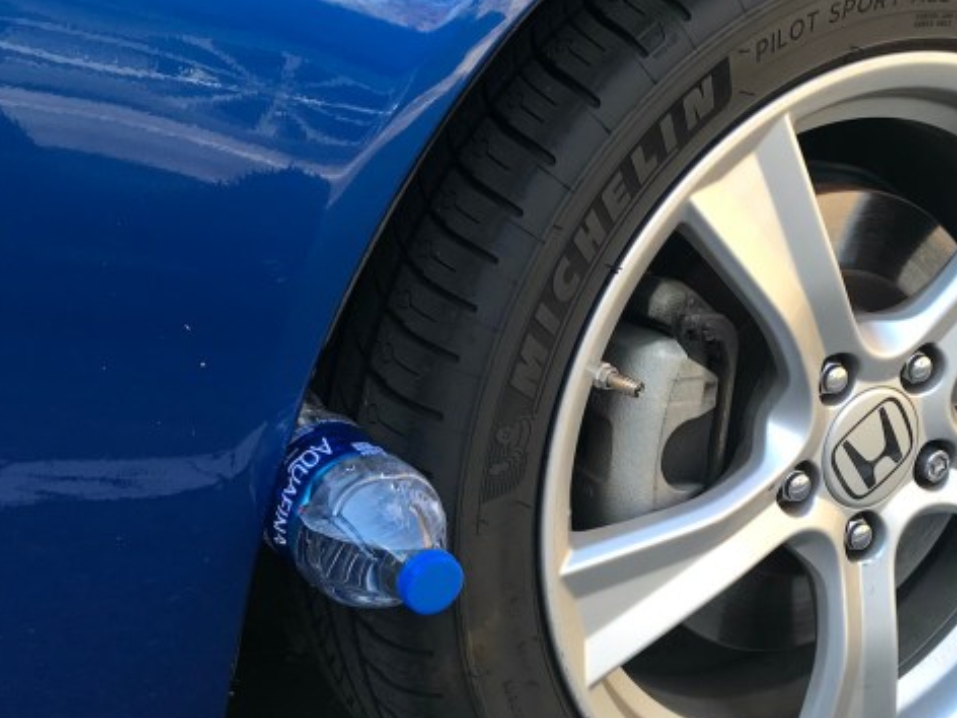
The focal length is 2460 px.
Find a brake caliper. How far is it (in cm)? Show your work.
Pixel: (664, 406)
Edges: (623, 520), (692, 291)
Span in pixels = √((692 - 623)² + (520 - 291)²) = 239 px
Actual span ≈ 14.2 cm
Distance from the camera = focal length · actual span / span in pixels = 2460 · 14.2 / 239 = 146.2 cm
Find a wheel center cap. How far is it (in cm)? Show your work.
Pixel: (870, 447)
Edges: (846, 504), (897, 392)
Span in pixels = √((897 - 846)² + (504 - 392)²) = 123 px
Actual span ≈ 7.4 cm
Distance from the camera = focal length · actual span / span in pixels = 2460 · 7.4 / 123 = 148.0 cm
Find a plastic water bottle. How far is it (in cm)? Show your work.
Pixel: (359, 520)
Edges: (290, 441), (440, 609)
Span in pixels = √((440 - 290)² + (609 - 441)²) = 225 px
Actual span ≈ 11.5 cm
Distance from the camera = focal length · actual span / span in pixels = 2460 · 11.5 / 225 = 125.7 cm
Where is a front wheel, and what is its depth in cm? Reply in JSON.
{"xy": [783, 396], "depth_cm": 144.2}
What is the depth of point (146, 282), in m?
1.187
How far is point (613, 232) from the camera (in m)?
1.320
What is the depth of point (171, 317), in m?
1.199
